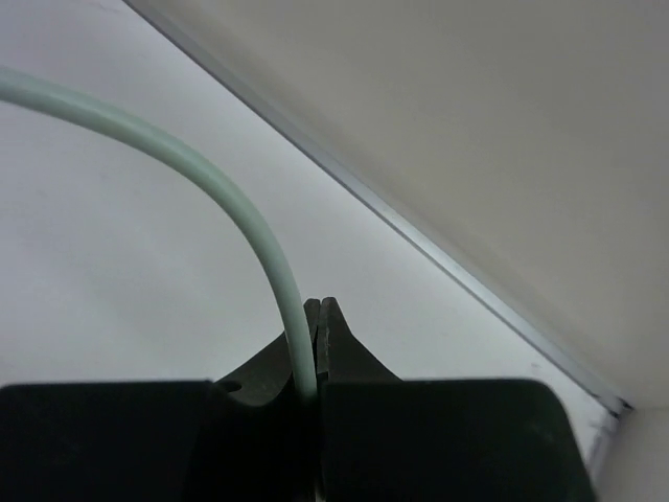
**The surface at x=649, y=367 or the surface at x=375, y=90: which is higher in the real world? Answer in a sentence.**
Of the surface at x=649, y=367 and the surface at x=375, y=90, the surface at x=375, y=90 is higher.

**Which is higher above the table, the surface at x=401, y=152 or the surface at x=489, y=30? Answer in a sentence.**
The one that's higher is the surface at x=489, y=30.

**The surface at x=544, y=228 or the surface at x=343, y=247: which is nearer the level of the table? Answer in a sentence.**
The one that's lower is the surface at x=343, y=247.

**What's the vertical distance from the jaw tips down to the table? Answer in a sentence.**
The tool tip's height over the table is 32.4 cm.

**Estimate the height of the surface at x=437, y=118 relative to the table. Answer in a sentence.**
The surface at x=437, y=118 is 15.4 cm above the table.

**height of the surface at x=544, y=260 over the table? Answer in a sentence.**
Relative to the table, the height of the surface at x=544, y=260 is 9.4 cm.

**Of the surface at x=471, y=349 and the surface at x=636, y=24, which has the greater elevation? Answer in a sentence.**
The one that's higher is the surface at x=636, y=24.

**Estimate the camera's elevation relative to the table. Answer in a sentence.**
The camera is 46.4 cm above the table.

